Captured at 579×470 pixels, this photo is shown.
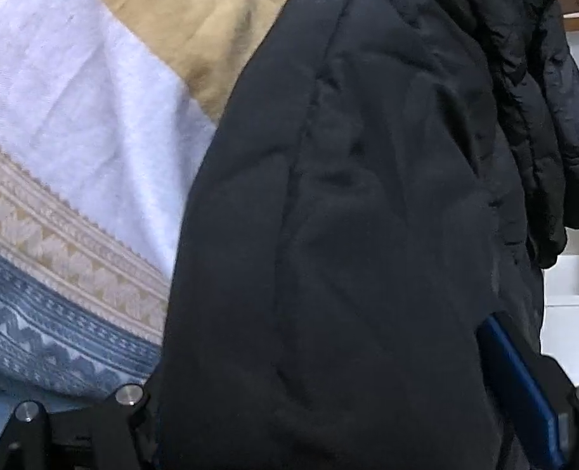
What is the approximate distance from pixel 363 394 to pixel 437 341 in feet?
0.08

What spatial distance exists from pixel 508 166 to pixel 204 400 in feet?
0.82

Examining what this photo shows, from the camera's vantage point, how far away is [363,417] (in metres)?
0.07

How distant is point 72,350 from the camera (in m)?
0.08

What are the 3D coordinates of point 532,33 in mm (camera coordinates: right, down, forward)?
(210, -180, 263)

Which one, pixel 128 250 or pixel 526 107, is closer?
pixel 128 250

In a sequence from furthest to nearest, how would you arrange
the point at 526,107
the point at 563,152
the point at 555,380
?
the point at 563,152
the point at 526,107
the point at 555,380

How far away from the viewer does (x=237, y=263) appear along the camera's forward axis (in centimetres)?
8.1

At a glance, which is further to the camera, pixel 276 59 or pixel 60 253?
pixel 276 59

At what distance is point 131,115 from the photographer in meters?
0.09

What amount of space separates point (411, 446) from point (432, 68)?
4.83 inches

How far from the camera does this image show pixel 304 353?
0.244 feet

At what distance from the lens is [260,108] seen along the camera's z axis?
9.5 centimetres

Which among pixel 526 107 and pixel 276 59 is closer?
pixel 276 59

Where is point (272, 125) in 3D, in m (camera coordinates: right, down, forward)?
(-0.005, -0.027, 0.093)

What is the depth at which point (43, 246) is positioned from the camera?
0.07m

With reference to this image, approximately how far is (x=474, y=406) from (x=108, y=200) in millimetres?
98

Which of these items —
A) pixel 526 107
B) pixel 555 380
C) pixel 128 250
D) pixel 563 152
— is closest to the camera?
pixel 555 380

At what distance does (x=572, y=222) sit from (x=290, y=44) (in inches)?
14.69

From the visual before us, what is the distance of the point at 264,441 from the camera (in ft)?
0.21

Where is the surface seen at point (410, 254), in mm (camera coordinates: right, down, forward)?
(29, 5, 92)

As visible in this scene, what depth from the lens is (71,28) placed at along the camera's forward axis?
0.08m

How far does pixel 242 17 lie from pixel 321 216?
3.31 inches
